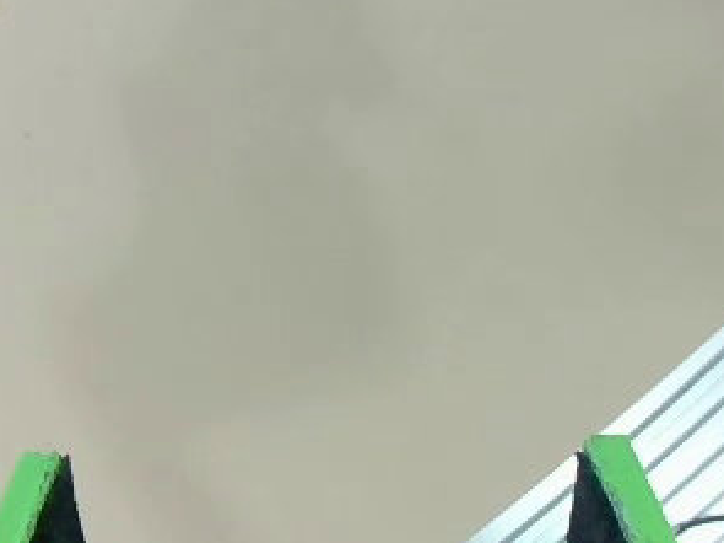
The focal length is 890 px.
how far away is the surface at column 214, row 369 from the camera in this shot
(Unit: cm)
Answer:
The surface at column 214, row 369 sits about 57.4 cm away.
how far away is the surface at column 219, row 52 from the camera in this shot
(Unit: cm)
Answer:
The surface at column 219, row 52 sits about 56.9 cm away.
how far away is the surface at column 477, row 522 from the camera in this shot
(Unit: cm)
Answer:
The surface at column 477, row 522 sits about 55.6 cm away.
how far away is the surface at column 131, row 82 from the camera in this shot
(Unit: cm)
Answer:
The surface at column 131, row 82 sits about 57.6 cm away.
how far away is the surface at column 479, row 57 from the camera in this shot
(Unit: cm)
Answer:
The surface at column 479, row 57 sits about 55.0 cm away.
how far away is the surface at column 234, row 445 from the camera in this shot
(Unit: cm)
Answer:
The surface at column 234, row 445 sits about 57.3 cm away.
